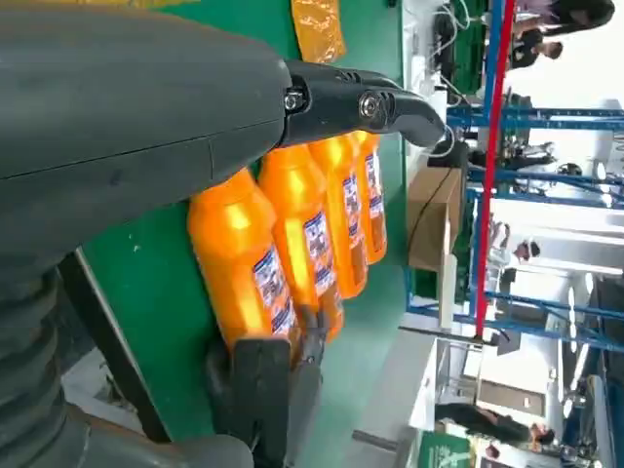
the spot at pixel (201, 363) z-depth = 41 centimeters
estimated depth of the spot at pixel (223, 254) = 36 centimeters
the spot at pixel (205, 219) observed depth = 35 centimeters
